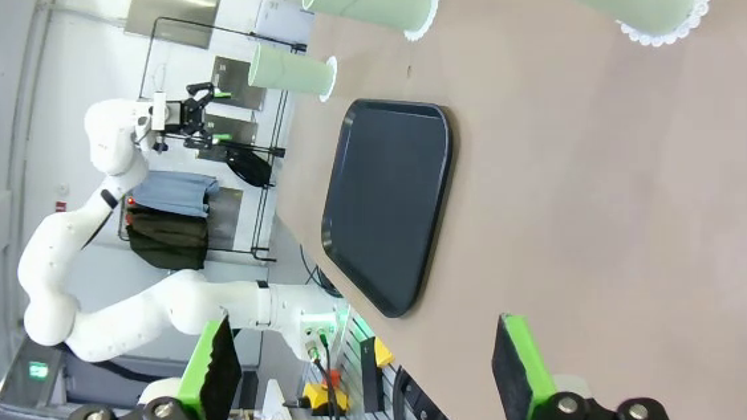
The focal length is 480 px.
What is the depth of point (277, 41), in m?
4.21
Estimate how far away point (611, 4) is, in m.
0.26
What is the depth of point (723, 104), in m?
0.24
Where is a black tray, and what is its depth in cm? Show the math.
Location: (396, 146)
Endpoints: (364, 294), (405, 102)
Size in pixels = √((405 - 364)² + (294 - 102)²) = 196 px
Real size ≈ 26.5 cm
Depth = focal length · real size / size in pixels = 480 · 26.5 / 196 = 64.9 cm
